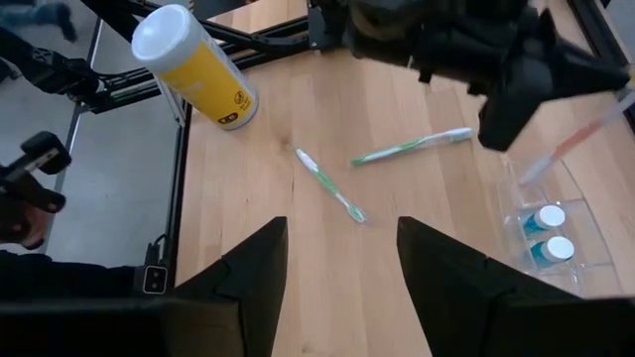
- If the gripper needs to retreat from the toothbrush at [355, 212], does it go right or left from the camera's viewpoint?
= left
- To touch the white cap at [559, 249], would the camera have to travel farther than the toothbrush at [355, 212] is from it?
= no
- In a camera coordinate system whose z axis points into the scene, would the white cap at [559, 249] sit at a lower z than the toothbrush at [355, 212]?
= yes
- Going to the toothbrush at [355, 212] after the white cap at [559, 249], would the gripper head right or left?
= left
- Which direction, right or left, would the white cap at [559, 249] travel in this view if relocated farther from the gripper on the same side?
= right
